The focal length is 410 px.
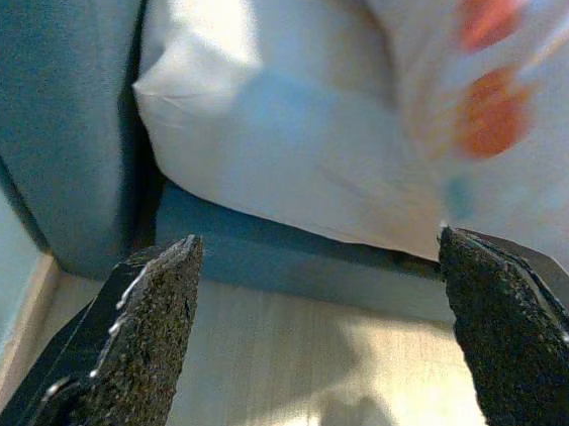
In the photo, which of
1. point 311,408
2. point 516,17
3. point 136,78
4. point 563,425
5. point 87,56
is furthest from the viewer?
point 311,408

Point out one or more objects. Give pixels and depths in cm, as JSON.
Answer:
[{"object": "wooden floor", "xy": [290, 367], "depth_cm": 56.7}]

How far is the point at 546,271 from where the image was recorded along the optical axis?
0.076 meters

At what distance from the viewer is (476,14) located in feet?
0.555

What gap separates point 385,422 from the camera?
0.576 meters

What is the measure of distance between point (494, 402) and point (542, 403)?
15mm

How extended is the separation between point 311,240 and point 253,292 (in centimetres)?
20.2

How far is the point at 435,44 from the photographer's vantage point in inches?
7.55

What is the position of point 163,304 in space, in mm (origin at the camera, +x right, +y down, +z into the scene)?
(-24, 18, 82)

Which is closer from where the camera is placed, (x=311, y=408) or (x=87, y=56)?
(x=87, y=56)

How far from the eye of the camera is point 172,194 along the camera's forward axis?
0.386 m

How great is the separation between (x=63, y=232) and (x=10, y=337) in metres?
0.150

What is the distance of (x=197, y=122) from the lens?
28.4cm

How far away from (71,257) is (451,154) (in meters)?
0.444

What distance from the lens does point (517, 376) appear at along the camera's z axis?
0.239ft

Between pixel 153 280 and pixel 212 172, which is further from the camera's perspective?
pixel 212 172

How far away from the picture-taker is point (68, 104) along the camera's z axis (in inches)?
9.70

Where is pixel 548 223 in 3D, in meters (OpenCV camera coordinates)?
(0.102, 0.004, 0.159)
